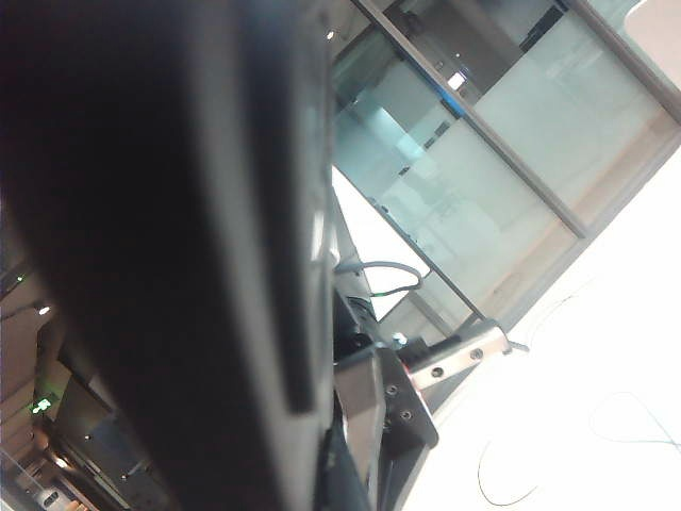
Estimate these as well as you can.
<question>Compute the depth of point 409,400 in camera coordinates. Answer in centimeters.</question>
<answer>Its depth is about 23.3 cm.</answer>
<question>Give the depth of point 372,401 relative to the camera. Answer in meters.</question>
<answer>Depth: 0.217 m.</answer>
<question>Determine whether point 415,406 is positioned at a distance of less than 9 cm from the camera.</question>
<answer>Nope</answer>
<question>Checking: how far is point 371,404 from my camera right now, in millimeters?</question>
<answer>216 mm.</answer>
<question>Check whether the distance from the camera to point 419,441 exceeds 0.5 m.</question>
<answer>Nope</answer>
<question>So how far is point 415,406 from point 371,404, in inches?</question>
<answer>It comes to 1.1 in.</answer>
